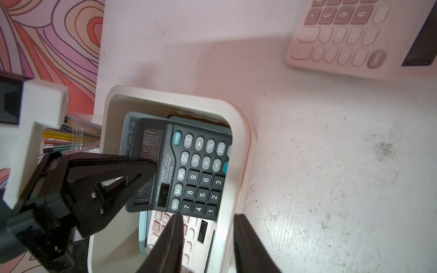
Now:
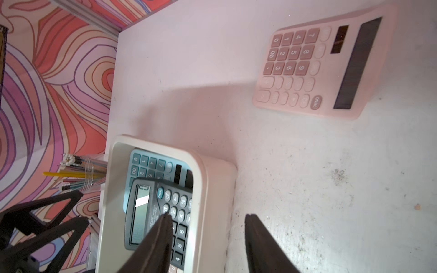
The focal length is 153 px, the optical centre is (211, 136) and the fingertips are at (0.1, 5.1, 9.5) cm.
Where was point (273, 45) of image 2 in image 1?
out of view
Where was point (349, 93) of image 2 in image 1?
[428, 46]
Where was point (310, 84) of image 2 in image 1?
[371, 35]
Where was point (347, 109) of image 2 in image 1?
[424, 65]
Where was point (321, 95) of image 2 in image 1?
[386, 50]
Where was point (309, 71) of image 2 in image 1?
[372, 18]
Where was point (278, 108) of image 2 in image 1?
[321, 66]
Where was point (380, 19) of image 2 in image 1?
out of view
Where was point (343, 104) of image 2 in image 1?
[417, 60]
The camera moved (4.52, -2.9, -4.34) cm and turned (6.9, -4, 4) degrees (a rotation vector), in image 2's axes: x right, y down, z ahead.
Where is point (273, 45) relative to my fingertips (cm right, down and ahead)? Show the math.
Same point in image 1: out of view, so can't triangulate
Estimated depth ≈ 25.4 cm
Right of the camera ≈ 10.4 cm
Down from the camera ≈ -14.1 cm
Offset = (right, down, depth) - fingertips = (10.4, -14.1, 25.4) - (0.1, 5.1, 9.5) = (10.3, -19.2, 15.9) cm
Between the fingers? no
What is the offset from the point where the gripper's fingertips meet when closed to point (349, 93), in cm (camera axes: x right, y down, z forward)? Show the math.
Same point in image 1: (428, 46)
Lens distortion: small
With the camera's turn undone = (428, 46) rotated by (-6.9, 4, -4) degrees = (439, 46)
Disparity in x = 439 - 349 = 90 px
Pixels from centre = 439 - 211 = 228 px
Depth = (focal length * move right - pixels from centre * move ahead) / disparity = (153 * 4.52 - 228 * (-4.34)) / 90 = (691.56 - (-989.52)) / 90 = 1681.08 / 90 = 18.7 cm
Right of the camera ≈ 17.0 cm
Down from the camera ≈ -4.9 cm
Offset = (right, down, depth) - fingertips = (17.0, -4.9, 18.7) - (0.1, 5.1, 9.5) = (16.9, -10.0, 9.2) cm
Between the fingers? no
